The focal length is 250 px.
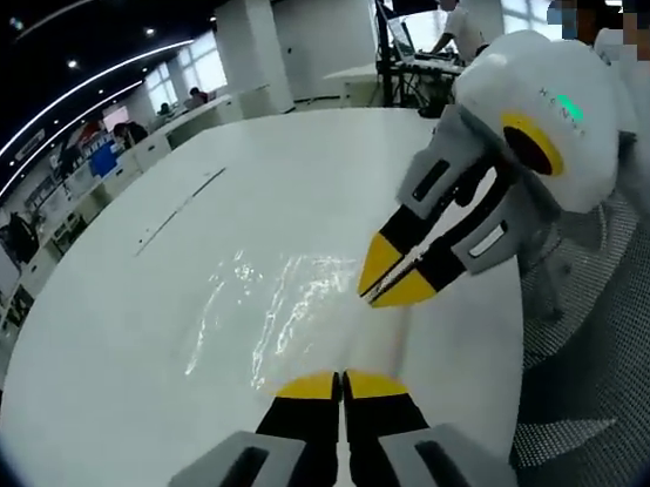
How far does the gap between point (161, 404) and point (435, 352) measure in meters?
0.28

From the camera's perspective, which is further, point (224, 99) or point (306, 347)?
point (224, 99)

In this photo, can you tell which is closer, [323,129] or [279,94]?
[323,129]

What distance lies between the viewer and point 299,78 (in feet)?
12.26

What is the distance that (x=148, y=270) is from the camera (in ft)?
1.13

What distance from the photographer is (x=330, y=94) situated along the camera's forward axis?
3.79 m

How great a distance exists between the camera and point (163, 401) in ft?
0.59

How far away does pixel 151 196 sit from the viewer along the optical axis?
1.947 ft

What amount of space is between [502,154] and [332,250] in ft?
0.71

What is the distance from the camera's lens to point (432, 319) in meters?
0.20

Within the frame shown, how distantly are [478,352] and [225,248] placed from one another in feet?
1.09

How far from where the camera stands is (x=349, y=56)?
3.24 metres

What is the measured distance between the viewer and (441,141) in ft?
0.40

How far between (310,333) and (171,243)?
1.045ft

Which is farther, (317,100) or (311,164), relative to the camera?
(317,100)

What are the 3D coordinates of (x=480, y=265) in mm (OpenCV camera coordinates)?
(92, 12, 127)

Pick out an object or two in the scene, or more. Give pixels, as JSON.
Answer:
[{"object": "white table", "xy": [107, 360]}, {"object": "clear plastic zip bag", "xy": [261, 313]}, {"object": "mesh chair", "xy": [611, 360]}]

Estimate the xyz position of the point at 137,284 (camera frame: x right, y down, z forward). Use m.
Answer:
(-0.311, 0.061, 0.324)
